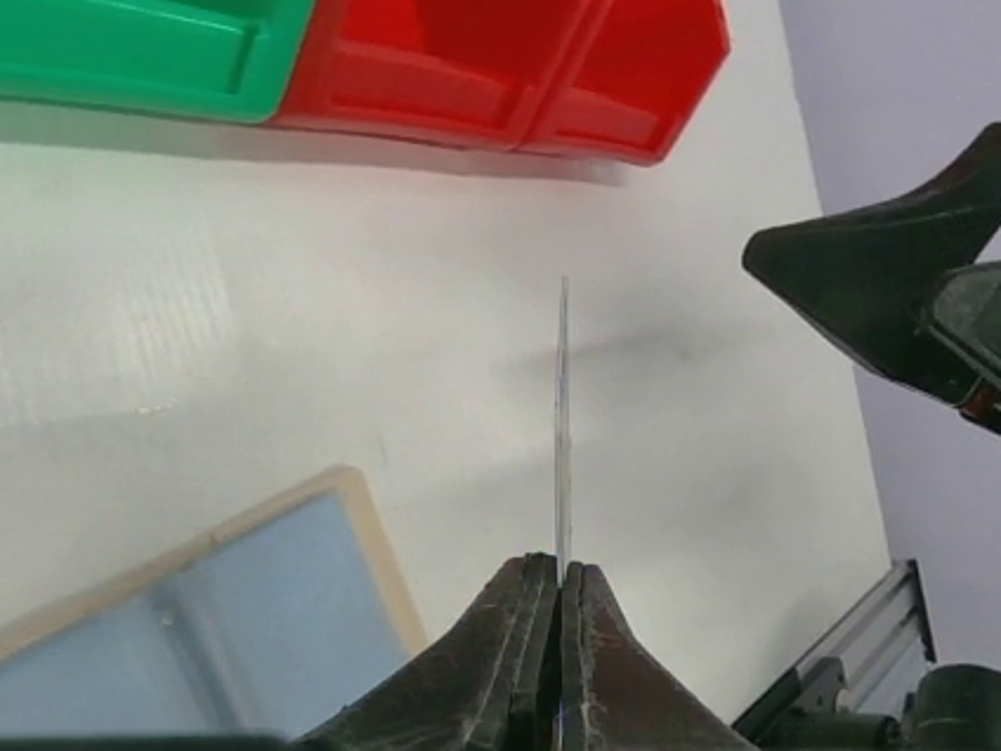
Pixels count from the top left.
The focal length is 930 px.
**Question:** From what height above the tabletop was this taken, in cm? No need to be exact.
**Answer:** It's 25cm up.

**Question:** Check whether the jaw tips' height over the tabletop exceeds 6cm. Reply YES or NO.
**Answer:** YES

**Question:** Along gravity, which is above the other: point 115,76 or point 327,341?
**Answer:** Point 115,76 is higher.

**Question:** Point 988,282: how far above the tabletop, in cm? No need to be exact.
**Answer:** It's 21cm up.

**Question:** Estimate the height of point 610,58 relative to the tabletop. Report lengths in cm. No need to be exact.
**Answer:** Its height is 2cm.

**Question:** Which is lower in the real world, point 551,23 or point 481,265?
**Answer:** It's point 481,265.

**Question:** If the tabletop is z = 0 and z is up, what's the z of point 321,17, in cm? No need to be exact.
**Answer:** Its height is 5cm.

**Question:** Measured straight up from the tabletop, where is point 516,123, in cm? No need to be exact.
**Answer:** Its height is 4cm.

